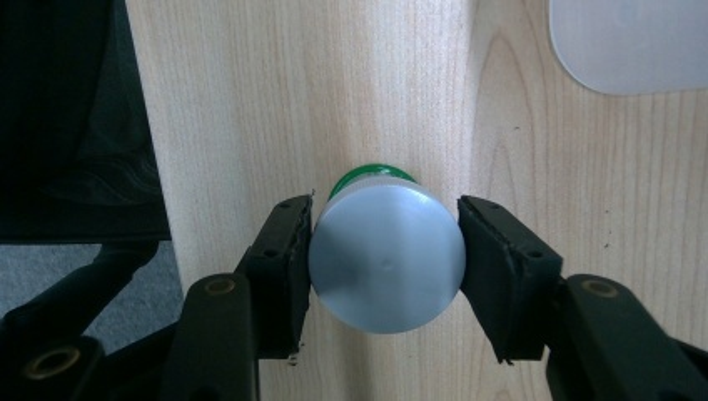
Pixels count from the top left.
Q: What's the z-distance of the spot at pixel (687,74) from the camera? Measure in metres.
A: around 0.128 m
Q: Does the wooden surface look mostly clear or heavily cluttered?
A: It looks mostly clear.
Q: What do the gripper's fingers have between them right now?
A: They have an object with a round, pale grey top and a bit of green showing behind it.
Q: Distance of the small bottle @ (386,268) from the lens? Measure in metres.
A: around 0.088 m
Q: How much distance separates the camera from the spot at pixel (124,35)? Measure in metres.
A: around 0.210 m
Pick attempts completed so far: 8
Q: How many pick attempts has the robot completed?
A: 8 pick attempts
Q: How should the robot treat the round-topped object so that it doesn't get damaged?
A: Grip gently, without squeezing hard
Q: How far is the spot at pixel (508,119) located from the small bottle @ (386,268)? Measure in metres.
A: around 0.082 m
